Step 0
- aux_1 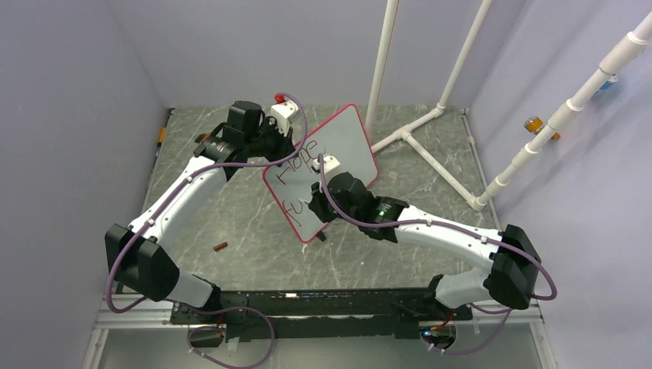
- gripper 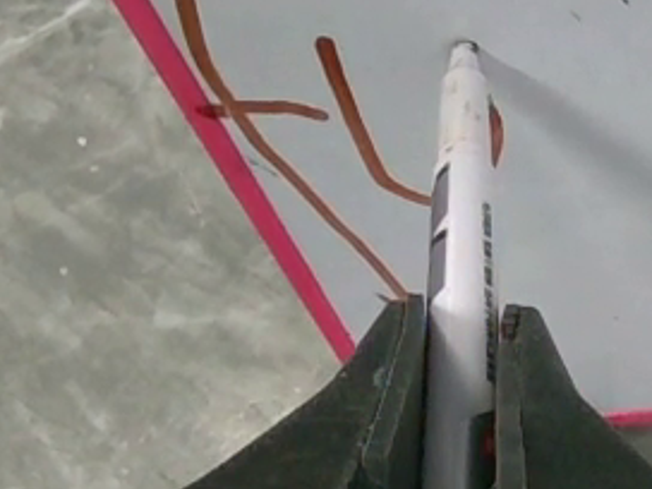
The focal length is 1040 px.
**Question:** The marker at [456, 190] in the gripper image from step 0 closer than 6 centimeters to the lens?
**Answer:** No

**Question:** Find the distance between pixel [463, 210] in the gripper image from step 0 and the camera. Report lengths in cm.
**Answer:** 15.3 centimeters

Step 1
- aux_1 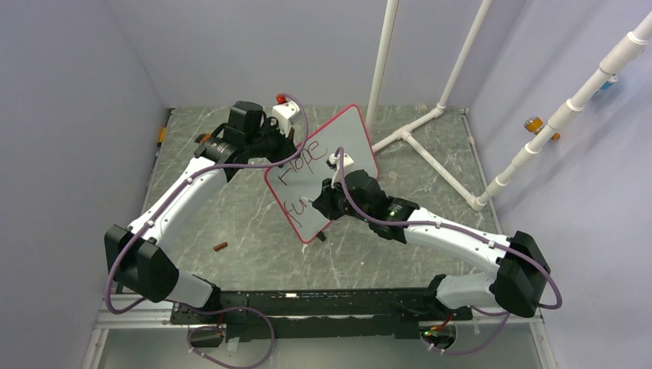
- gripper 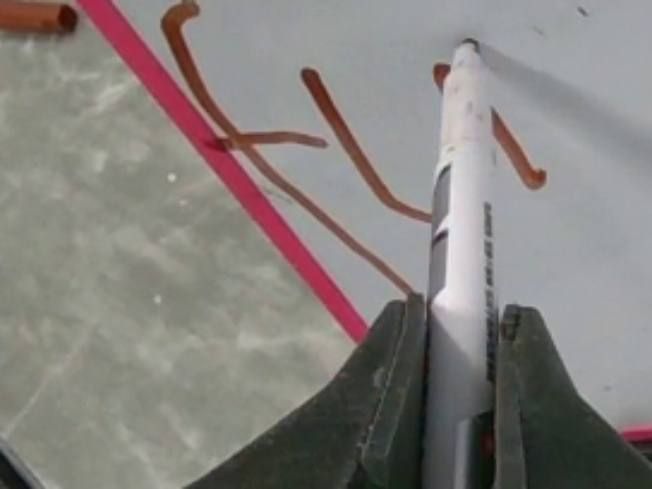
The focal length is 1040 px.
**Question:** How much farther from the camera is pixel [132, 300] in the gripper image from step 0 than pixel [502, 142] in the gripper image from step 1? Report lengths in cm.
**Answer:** 16.3 centimeters

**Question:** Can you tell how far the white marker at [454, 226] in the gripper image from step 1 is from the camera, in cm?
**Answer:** 15.0 centimeters

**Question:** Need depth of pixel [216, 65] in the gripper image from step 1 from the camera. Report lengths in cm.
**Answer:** 19.5 centimeters

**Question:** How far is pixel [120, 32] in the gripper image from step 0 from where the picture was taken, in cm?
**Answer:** 37.3 centimeters

